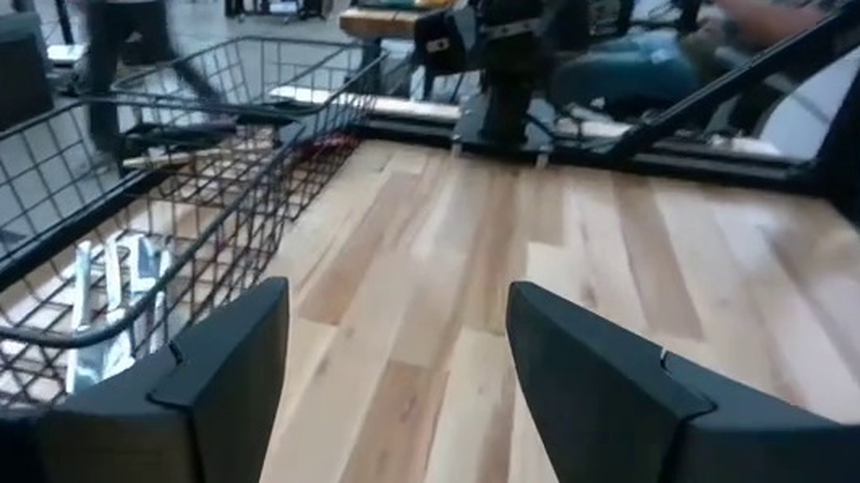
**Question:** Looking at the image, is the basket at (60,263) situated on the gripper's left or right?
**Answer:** Looks like left.

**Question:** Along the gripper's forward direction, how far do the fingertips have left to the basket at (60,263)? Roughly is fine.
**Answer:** About 32cm along the axis.

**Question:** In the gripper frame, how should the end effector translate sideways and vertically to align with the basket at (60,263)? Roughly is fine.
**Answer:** You'd move 27cm left and 14cm down.

